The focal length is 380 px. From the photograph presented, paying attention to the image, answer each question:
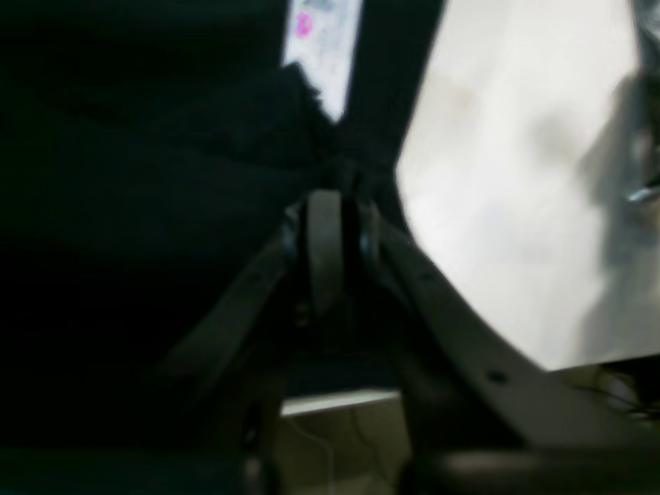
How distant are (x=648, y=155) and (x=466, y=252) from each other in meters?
0.19

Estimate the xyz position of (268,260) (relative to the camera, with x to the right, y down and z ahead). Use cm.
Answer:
(-1.4, 0.3, 8.8)

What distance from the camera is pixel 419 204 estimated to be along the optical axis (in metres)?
0.22

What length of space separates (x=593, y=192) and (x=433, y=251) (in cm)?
14.4

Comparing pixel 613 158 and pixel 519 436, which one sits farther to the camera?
pixel 613 158

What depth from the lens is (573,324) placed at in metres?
0.26

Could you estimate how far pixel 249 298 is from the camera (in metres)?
0.08

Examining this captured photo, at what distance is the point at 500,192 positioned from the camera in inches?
9.48

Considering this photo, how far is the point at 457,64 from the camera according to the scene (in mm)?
234

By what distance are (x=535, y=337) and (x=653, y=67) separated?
0.24 metres

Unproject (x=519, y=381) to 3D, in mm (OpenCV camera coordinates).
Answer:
(28, 20, 54)

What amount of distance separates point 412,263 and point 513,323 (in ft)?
0.63

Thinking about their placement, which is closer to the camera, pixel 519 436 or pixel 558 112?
pixel 519 436

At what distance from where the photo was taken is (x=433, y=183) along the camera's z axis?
0.741 ft

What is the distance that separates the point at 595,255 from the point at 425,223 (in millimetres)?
142

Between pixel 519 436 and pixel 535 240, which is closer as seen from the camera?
pixel 519 436

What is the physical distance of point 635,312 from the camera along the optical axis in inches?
10.83

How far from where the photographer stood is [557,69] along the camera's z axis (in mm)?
260

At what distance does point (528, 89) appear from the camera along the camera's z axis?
0.823 feet

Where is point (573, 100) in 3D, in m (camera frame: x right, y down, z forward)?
(0.175, -0.106, 0.263)

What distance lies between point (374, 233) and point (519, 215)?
0.628ft
